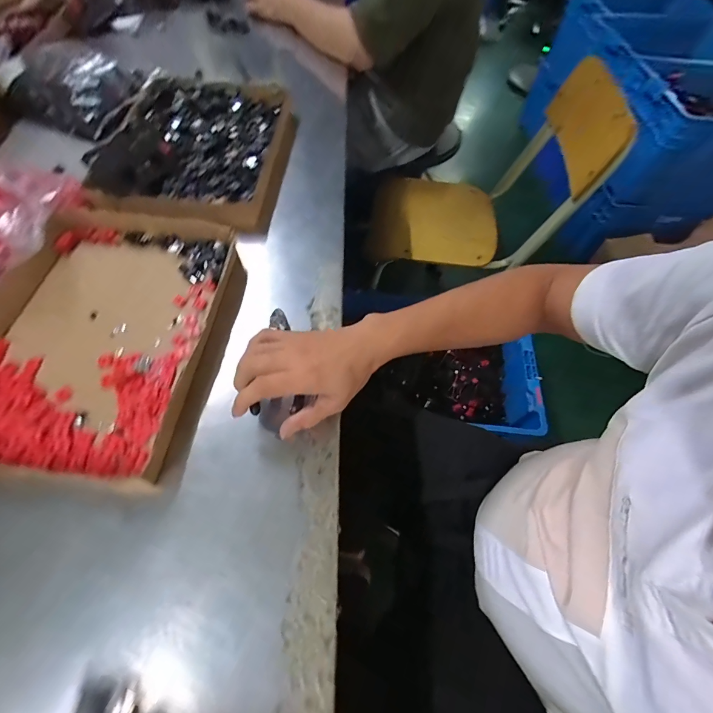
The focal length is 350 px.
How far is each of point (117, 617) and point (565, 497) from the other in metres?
0.400

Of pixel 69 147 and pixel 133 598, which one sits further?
pixel 69 147

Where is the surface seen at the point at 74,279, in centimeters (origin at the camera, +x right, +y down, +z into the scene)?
(-36.7, -10.1, 45.3)

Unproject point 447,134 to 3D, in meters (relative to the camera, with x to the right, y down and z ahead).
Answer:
(0.284, -0.690, 1.084)

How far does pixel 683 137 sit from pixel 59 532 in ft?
5.731

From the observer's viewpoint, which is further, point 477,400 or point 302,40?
point 477,400

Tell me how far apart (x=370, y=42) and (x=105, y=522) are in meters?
1.065

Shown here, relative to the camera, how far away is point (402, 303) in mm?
1089

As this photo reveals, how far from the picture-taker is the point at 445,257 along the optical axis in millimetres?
1065

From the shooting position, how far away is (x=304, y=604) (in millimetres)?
285

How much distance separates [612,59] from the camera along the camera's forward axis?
4.456 ft

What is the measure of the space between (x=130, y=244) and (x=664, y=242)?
185.1cm

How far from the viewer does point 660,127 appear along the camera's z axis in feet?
3.539

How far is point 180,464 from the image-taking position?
33.2cm

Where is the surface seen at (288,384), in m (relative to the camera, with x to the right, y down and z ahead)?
(-0.061, 0.025, 0.310)

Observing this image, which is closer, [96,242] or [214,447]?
[214,447]

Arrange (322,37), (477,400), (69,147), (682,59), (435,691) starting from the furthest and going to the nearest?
(682,59) → (477,400) → (322,37) → (69,147) → (435,691)

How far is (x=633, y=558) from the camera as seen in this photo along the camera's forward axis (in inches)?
9.28

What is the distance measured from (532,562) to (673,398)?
0.206 m

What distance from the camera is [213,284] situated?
42.0 cm

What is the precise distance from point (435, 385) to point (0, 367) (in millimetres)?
861

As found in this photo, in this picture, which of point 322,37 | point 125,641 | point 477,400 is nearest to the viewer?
point 125,641

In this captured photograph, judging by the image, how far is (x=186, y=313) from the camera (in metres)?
0.409
